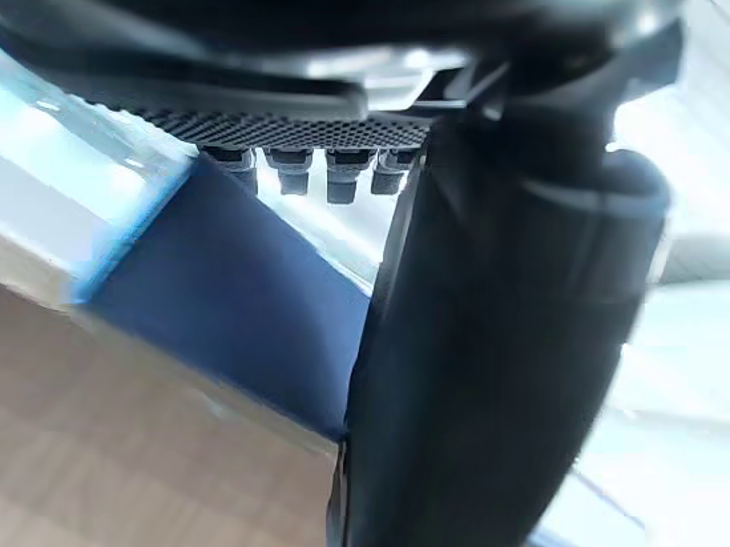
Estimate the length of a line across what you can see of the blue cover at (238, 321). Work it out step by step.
Real size ≈ 4.0 cm
Endpoints: (210, 376), (289, 225)
Apparent size = √((289 - 210)² + (376 - 225)²) = 170 px
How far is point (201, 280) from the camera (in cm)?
8.1
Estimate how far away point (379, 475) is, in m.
0.062
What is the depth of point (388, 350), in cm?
6.1
